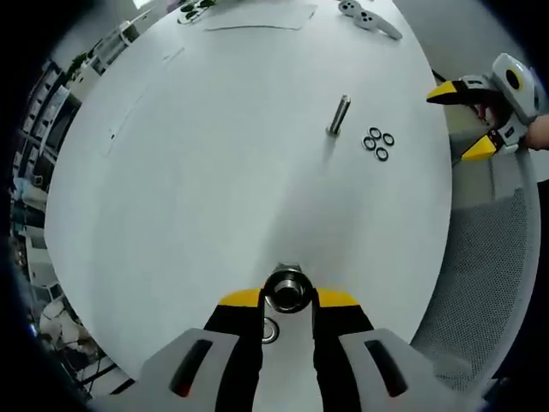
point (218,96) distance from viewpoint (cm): 21.1
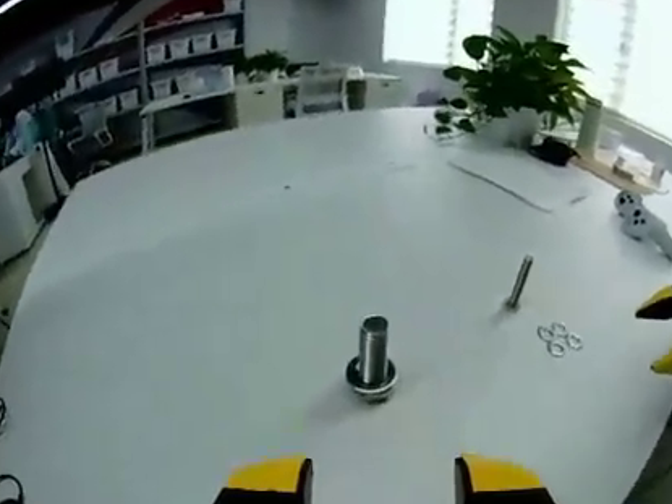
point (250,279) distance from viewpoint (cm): 36.3
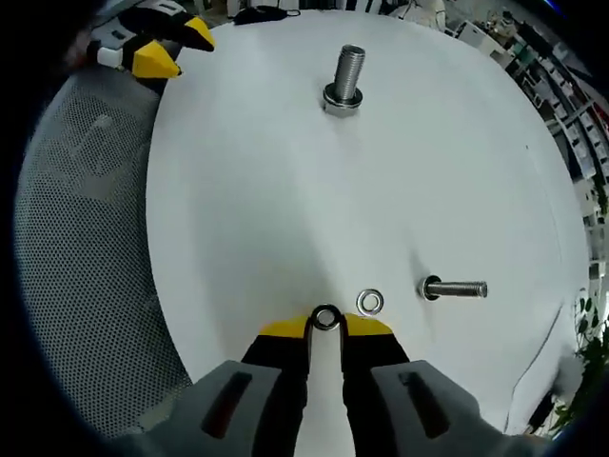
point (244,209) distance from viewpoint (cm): 14.1
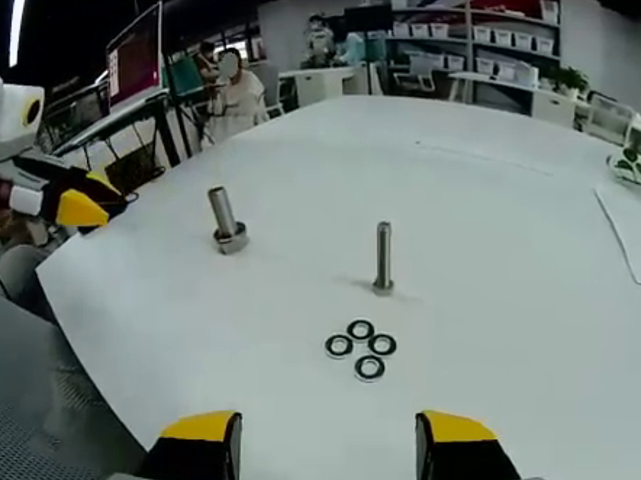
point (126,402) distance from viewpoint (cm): 17.2
